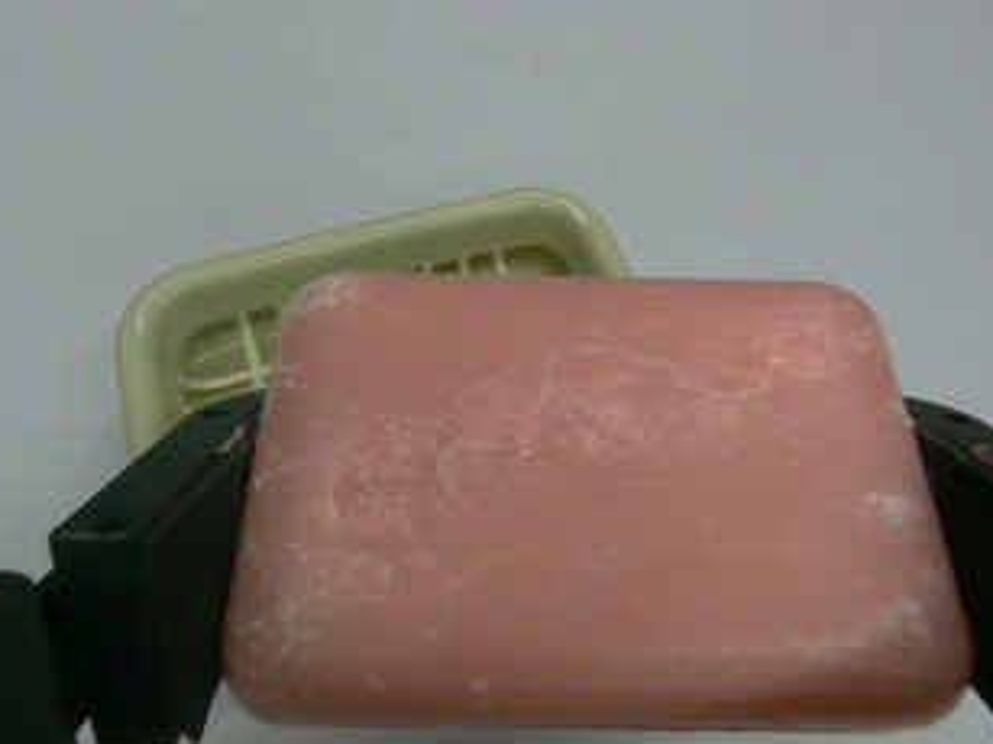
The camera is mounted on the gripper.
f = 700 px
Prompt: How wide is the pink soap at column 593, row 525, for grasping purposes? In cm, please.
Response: approximately 4.8 cm

